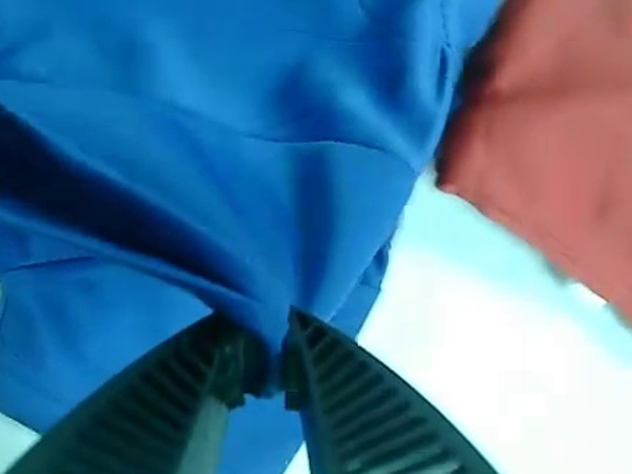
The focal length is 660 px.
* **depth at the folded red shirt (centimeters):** 22.2
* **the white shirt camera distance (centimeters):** not in frame
